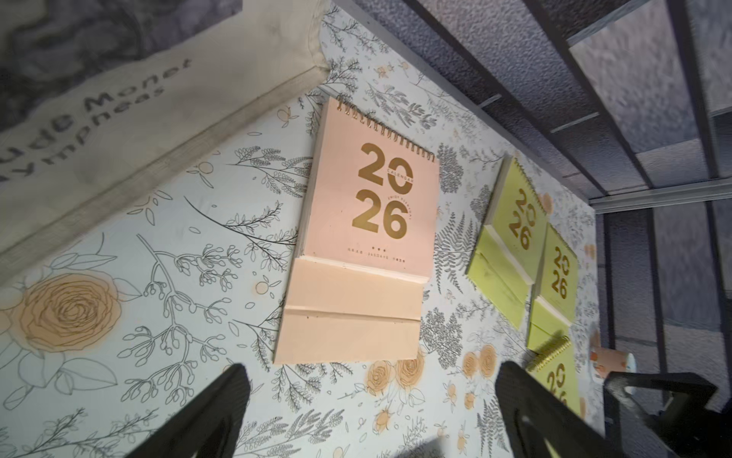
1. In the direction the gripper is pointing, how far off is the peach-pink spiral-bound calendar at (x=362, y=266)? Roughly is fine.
~13 cm.
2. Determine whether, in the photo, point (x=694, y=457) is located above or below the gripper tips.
Below.
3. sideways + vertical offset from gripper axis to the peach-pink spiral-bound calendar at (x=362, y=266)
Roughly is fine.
1 cm to the left, then 5 cm down.
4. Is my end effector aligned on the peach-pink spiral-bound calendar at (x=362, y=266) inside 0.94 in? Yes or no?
No.
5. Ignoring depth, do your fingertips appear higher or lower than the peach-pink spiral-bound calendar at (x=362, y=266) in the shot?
Lower.
